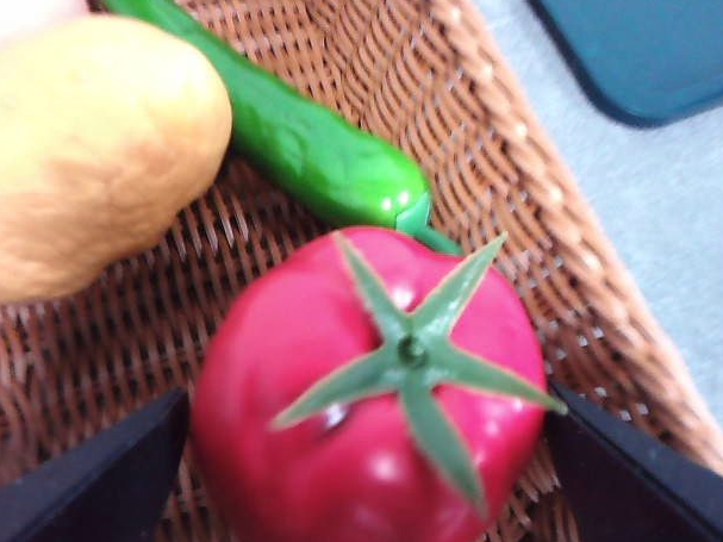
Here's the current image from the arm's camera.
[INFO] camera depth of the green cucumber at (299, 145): 6.9 in
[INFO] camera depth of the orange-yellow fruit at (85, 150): 5.5 in
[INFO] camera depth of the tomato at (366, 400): 3.9 in
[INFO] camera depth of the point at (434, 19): 6.6 in
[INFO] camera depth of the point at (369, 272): 4.3 in
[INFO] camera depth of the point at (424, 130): 7.0 in
